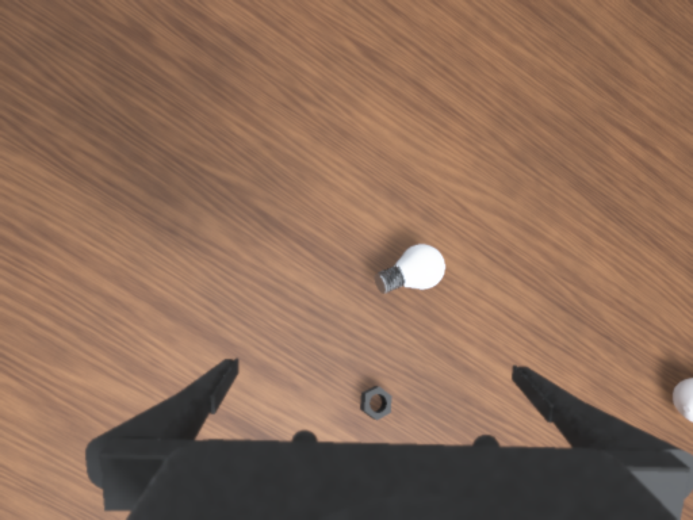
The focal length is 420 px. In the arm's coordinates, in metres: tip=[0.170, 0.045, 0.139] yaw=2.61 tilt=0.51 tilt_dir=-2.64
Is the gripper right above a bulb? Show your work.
Bulb: at (412, 270)
Spot straight below the gripper: (305, 367)
Offset right in the image ≈ 0.057 m
Offset up in the image ≈ 0.058 m
Image right, in the arm's axes = (cos(yaw), sin(yaw)) = (cos(2.61), sin(2.61)) = (-0.862, 0.507)
Image up, in the arm's axes = (-sin(yaw), cos(yaw)) = (-0.507, -0.862)
Move = offset right · image right + offset up · image up = 0.057 · (-0.862, 0.507) + 0.058 · (-0.507, -0.862) = (-0.079, -0.021) m
Goal = tip + move = (0.170, 0.045) + (-0.079, -0.021) = (0.091, 0.024) m
Length of the move = √((-0.079)² + (-0.021)²) = 0.082 m
Lined up (within 0.02 m)? 0.082 ≥ 0.02, so no
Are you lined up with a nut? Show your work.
Nut: at (385, 402)
Spot straight below the gripper: (305, 367)
Offset right in the image ≈ 0.047 m
Offset up in the image ≈ -0.019 m
Image right, in the arm's axes = (cos(yaw), sin(yaw)) = (cos(2.61), sin(2.61)) = (-0.862, 0.507)
Image up, in the arm's axes = (-sin(yaw), cos(yaw)) = (-0.507, -0.862)
Move = offset right · image right + offset up · image up = 0.047 · (-0.862, 0.507) + (-0.019) · (-0.507, -0.862) = (-0.031, 0.040) m
Goal = tip + move = (0.170, 0.045) + (-0.031, 0.040) = (0.139, 0.085) m
Length of the move = √((-0.031)² + 0.040²) = 0.051 m
Lined up (within 0.02 m)? 0.051 ≥ 0.02, so no
